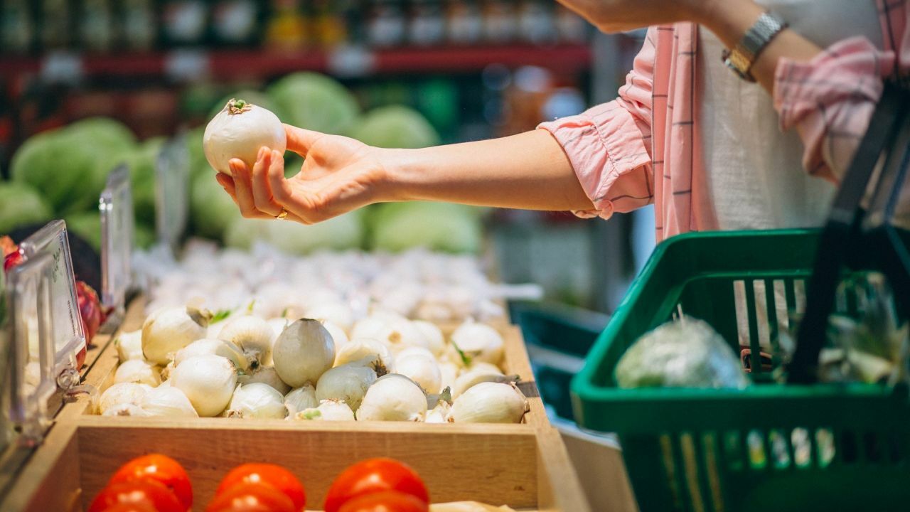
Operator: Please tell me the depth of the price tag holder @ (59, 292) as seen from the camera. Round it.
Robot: 137 centimeters
